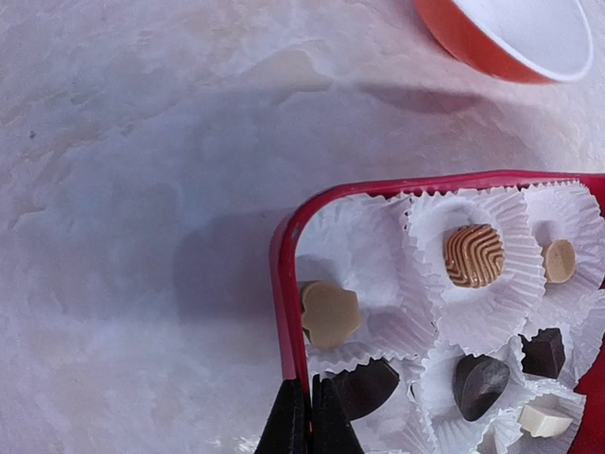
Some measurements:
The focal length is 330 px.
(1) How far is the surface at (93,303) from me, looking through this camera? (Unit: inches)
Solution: 5.1 inches
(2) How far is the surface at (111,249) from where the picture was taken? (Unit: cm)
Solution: 13.3 centimeters
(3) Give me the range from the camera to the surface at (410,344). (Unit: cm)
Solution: 11.9 centimeters
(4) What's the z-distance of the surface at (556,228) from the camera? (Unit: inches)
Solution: 5.7 inches
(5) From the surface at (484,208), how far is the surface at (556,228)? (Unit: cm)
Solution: 5.8 centimeters
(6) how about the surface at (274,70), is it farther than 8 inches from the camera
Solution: No
